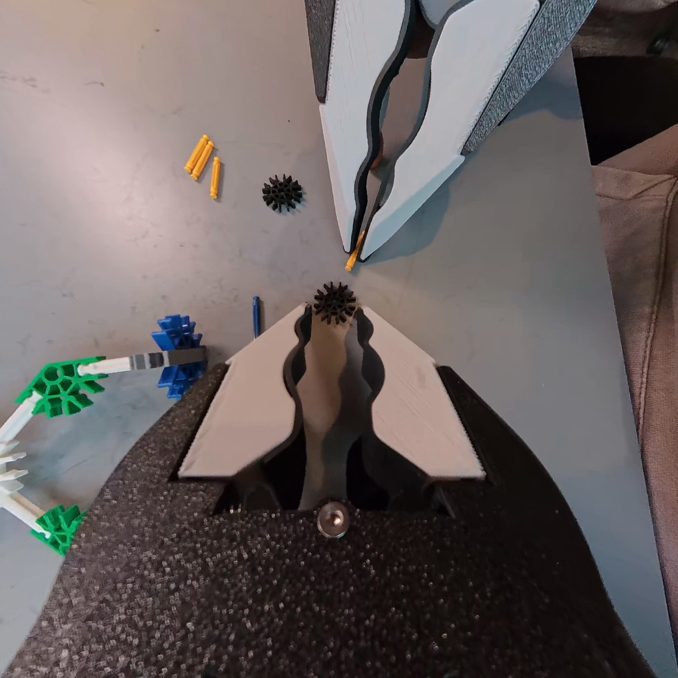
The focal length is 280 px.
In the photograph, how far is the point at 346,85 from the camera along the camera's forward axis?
0.360 ft

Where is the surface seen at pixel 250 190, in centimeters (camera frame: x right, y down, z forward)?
(-5.2, -8.7, 16.8)

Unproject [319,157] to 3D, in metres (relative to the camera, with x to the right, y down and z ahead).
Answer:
(-0.012, -0.111, 0.174)

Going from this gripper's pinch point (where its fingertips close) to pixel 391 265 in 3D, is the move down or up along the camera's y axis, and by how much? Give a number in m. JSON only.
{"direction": "up", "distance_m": 0.028}

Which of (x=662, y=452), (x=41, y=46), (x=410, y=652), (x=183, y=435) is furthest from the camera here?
(x=41, y=46)

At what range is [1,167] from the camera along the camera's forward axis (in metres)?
0.16

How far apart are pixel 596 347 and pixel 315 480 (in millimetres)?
167

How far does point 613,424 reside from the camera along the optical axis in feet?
0.48

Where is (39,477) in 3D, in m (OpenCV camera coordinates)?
(-0.139, 0.065, 0.132)

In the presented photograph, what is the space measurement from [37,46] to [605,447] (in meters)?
0.41

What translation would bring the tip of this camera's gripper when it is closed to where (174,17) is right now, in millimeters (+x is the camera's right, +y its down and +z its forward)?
(-110, -201, 38)

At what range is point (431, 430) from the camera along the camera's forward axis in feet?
0.24

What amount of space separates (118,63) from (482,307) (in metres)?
0.27

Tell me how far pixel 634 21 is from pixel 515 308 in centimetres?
200.0

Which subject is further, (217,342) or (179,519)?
(217,342)

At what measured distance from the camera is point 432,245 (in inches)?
6.52

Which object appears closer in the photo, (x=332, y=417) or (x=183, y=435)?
(x=183, y=435)

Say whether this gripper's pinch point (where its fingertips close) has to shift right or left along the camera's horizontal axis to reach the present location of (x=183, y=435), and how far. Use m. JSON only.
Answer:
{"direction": "left", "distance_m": 0.039}

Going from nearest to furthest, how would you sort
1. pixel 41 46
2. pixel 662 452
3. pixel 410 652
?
1. pixel 410 652
2. pixel 662 452
3. pixel 41 46

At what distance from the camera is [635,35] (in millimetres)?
1166

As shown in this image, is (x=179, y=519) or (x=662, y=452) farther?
(x=662, y=452)

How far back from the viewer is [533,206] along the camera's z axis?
0.17 m

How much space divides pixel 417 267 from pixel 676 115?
0.34 metres

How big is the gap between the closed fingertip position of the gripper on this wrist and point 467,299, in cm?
7.3

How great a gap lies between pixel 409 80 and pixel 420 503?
24.4 centimetres

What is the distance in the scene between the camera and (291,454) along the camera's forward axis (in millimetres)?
71

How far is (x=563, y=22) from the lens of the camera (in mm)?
85
